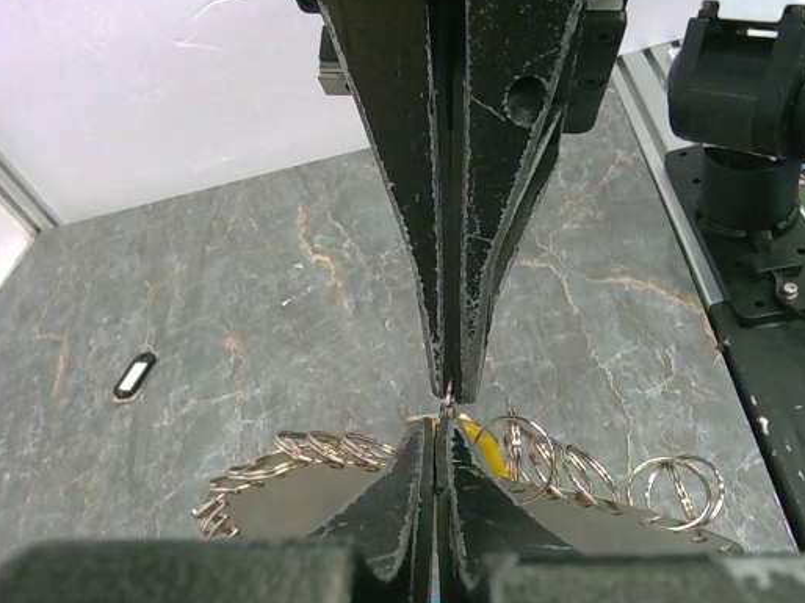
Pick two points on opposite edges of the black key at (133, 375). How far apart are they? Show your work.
Physical span ≈ 4.9 cm
Endpoints: (119, 400), (148, 351)
Span in the image = √((148 − 119)² + (400 − 351)²) = 57 px
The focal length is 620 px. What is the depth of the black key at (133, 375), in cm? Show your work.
Distance from the camera = focal length × physical span ÷ span in the image = 620 × 4.9 ÷ 57 = 53.3 cm
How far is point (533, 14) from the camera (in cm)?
10.4
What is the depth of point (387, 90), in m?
0.116
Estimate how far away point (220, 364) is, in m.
0.502
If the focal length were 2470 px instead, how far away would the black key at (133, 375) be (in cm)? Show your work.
Distance from the camera = focal length × physical span ÷ span in the image = 2470 × 4.9 ÷ 57 = 212.3 cm
